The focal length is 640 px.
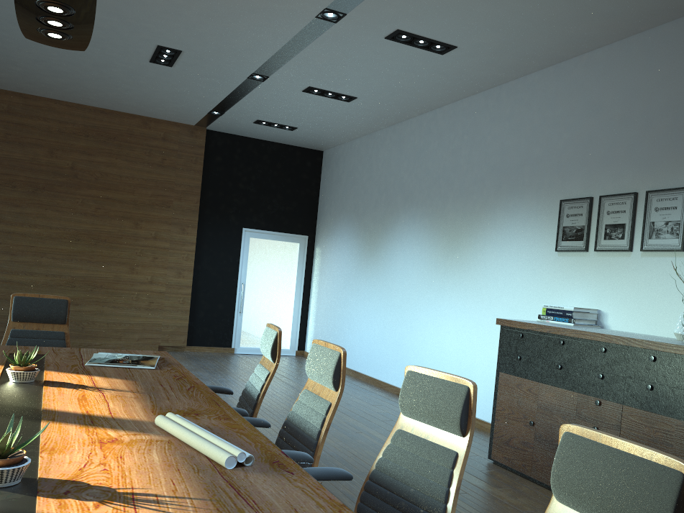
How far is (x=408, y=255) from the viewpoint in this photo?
843cm

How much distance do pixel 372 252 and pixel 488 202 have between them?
272cm

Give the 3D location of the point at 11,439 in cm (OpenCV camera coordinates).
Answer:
(-89, 49, 171)

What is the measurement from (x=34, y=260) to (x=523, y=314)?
23.6 feet

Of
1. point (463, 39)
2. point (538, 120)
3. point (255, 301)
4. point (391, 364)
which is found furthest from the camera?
point (255, 301)

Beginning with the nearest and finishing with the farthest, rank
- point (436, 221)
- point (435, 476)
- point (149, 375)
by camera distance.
point (435, 476) < point (149, 375) < point (436, 221)

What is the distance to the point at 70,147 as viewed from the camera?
32.1 feet

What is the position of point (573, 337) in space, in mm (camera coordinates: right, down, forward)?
(1712, 601, 4659)

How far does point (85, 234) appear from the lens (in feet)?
32.3

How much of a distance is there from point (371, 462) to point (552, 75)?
4060 millimetres

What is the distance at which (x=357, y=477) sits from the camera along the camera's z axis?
4.61 m

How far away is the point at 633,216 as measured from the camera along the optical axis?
5.16 m

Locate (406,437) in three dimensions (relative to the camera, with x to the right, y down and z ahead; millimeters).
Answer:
(250, 707, 2452)

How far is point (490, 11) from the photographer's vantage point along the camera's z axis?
524 centimetres

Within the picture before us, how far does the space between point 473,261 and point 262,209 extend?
197 inches

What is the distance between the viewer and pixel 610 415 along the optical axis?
14.0 ft

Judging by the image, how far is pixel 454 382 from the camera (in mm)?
2314

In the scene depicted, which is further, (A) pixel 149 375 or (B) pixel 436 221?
(B) pixel 436 221

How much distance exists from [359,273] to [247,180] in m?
2.77

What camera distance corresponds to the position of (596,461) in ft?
4.92

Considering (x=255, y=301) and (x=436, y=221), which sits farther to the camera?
(x=255, y=301)

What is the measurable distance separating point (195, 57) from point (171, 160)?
3.52 m

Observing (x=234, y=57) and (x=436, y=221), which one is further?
(x=436, y=221)
